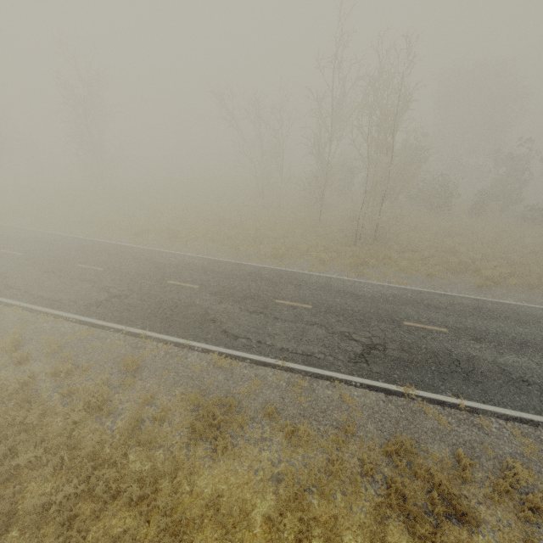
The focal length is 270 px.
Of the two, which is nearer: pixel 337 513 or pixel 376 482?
pixel 337 513

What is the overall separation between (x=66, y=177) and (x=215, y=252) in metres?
34.5

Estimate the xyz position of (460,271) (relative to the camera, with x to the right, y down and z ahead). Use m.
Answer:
(12.19, 0.03, 17.53)

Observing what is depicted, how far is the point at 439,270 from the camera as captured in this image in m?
17.1

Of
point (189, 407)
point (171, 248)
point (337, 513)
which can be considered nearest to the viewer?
point (337, 513)

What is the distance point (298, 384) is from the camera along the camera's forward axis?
9.28 m

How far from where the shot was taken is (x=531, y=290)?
1566cm

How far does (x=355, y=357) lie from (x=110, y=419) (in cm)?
826

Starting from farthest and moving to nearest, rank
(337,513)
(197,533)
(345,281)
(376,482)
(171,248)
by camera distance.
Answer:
(171,248) → (345,281) → (376,482) → (337,513) → (197,533)

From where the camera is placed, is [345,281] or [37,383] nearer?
[37,383]

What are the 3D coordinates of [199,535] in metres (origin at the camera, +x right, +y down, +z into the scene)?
(-1.57, 5.79, 5.95)

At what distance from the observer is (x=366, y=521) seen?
6215 mm

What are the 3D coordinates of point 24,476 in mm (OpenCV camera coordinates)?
(-6192, 5130, 6797)

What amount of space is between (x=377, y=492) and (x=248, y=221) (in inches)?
807

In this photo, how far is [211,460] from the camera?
7.17 meters

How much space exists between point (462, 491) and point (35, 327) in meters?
15.6

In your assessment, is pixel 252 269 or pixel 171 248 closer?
pixel 252 269

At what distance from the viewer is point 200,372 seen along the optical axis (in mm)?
9570

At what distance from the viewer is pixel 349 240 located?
67.7 ft

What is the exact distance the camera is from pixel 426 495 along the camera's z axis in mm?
6617
